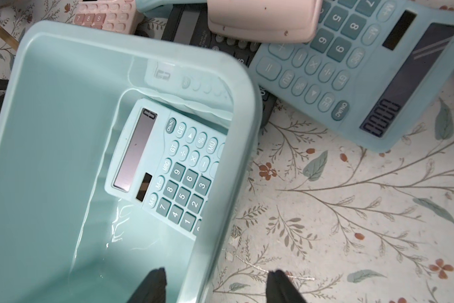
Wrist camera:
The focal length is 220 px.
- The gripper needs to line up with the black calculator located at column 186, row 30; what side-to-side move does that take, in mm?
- Should be 40 millimetres to the left.
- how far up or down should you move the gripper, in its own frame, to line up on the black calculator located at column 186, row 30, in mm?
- Move 91 millimetres up.
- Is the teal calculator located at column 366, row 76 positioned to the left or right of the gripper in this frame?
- Should be right.
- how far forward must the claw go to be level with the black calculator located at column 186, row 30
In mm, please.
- 240 millimetres from the fingertips.
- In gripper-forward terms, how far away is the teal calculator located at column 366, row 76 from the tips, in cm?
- 14.7 centimetres more.
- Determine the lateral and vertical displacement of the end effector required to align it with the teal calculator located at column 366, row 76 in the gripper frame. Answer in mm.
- It's 131 millimetres to the right and 56 millimetres up in the gripper's frame.
